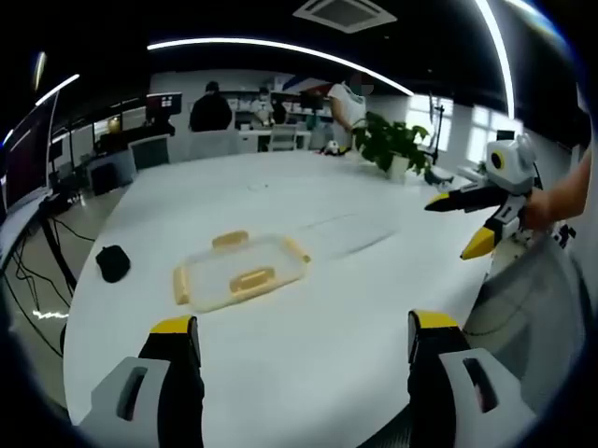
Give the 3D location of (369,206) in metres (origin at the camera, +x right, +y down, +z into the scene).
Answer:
(0.178, -0.049, 0.516)

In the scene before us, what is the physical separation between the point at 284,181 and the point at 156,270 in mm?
483

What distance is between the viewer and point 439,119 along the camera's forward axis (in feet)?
5.33

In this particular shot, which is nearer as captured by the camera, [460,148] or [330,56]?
[330,56]

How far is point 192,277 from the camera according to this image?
0.25m

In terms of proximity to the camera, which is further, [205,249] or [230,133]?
[230,133]

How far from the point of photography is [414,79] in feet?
10.52

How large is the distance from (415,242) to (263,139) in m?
2.78

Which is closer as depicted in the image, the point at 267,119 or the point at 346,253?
the point at 346,253

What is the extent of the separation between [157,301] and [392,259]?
1.228 ft

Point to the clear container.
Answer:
[241, 271]

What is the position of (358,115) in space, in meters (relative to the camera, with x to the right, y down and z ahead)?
(0.440, -0.880, 1.380)

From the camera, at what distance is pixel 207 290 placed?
0.23 m

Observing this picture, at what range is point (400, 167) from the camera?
2.402ft

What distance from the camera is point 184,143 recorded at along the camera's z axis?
2.946 feet

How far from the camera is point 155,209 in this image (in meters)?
0.41

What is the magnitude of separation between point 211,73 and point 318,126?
8.814 feet

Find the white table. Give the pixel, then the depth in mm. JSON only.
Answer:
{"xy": [308, 345], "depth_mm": 182}

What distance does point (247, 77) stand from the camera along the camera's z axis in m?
3.37
